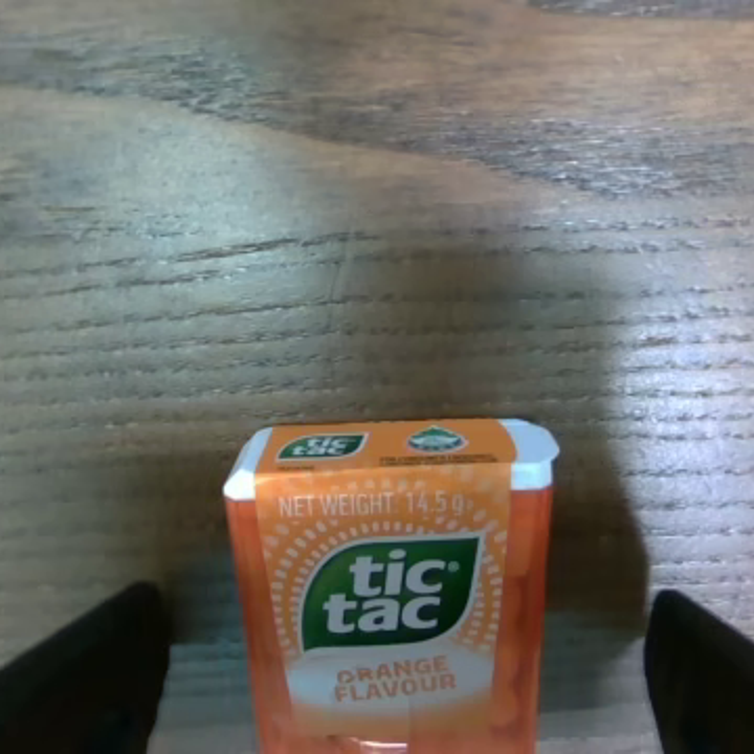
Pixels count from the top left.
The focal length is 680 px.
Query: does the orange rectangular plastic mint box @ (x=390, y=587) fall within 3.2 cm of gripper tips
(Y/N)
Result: Y
